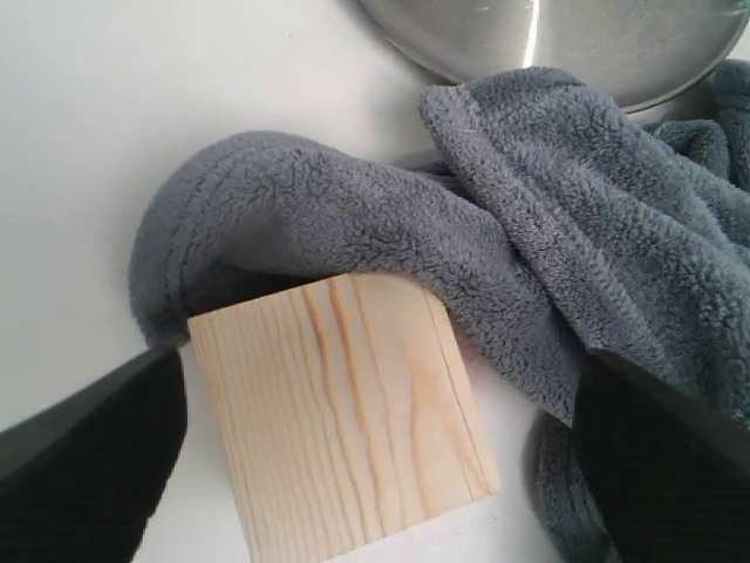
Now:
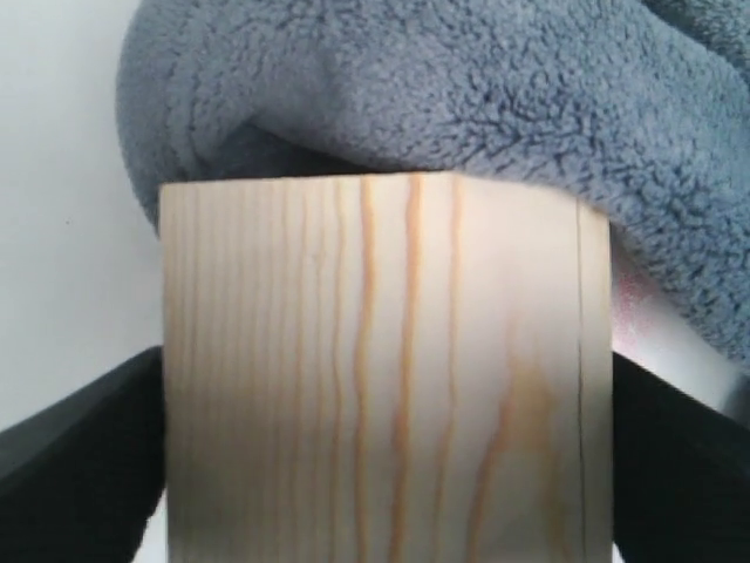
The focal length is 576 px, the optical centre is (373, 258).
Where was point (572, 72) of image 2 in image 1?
[404, 219]
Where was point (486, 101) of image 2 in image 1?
[363, 234]
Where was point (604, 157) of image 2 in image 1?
[423, 261]
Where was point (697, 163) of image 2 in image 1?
[471, 263]
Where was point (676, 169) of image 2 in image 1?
[460, 266]
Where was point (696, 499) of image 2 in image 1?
on the gripper
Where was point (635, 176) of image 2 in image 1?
[439, 269]
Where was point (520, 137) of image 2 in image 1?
[382, 252]
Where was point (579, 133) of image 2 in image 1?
[410, 248]
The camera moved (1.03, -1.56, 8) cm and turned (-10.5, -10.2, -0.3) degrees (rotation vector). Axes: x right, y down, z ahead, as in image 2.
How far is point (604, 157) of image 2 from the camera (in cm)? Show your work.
Same point in image 1: (423, 261)
Lens distortion: small
With the camera's turn undone = (423, 261) rotated by (10.5, 10.2, 0.3) degrees = (531, 153)
Parallax in x = 531 - 604 = -73 px
Pixels from centre = 531 - 373 = 158 px
Depth = (focal length × move right - pixels from centre × move ahead) / parallax = (576 × 1.03 - 158 × 8) / (-73) = (593.28 - 1264) / (-73) = -670.72 / (-73) = 9.2 cm
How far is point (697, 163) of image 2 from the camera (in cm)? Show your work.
Same point in image 1: (471, 263)
Lens distortion: small
With the camera's turn undone = (471, 263) rotated by (10.5, 10.2, 0.3) degrees = (584, 155)
Parallax in x = 584 - 697 = -113 px
Pixels from centre = 584 - 373 = 211 px
Depth = (focal length × move right - pixels from centre × move ahead) / parallax = (576 × 1.03 - 211 × 8) / (-113) = (593.28 - 1688) / (-113) = -1094.72 / (-113) = 9.7 cm
